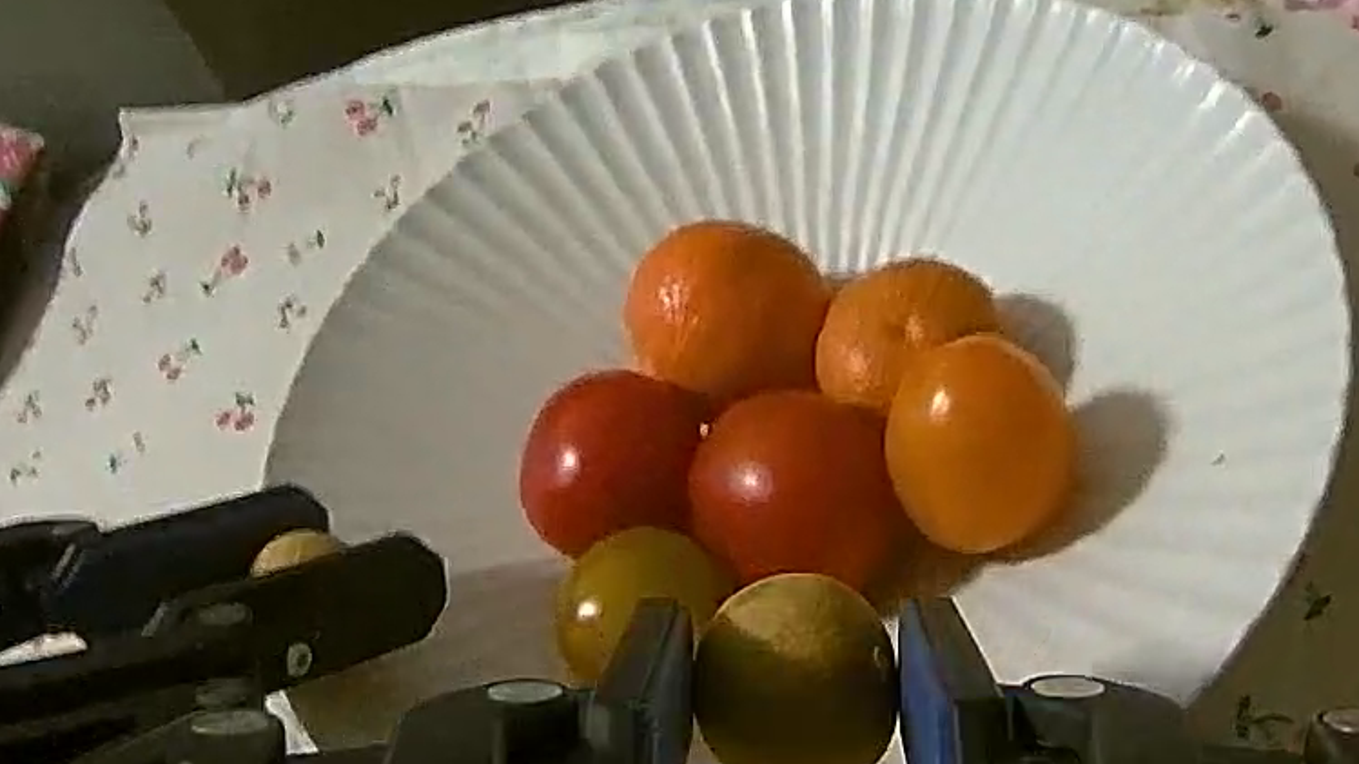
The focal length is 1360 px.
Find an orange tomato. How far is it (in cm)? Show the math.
Location: (978, 432)
Opposite edges: (945, 345), (1012, 545)
Span in pixels = sqrt((1012 - 945)^2 + (545 - 345)^2) = 211 px
Physical span ≈ 3.5 cm
Depth = focal length * physical span / span in pixels = 1360 * 3.5 / 211 = 22.6 cm
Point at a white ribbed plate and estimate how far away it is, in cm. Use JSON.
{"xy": [1049, 146], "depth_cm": 27.8}
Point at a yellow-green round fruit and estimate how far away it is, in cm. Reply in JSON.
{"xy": [797, 654], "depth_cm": 13.1}
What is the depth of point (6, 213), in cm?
41.5
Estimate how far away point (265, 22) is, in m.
0.451
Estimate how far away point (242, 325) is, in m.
0.377
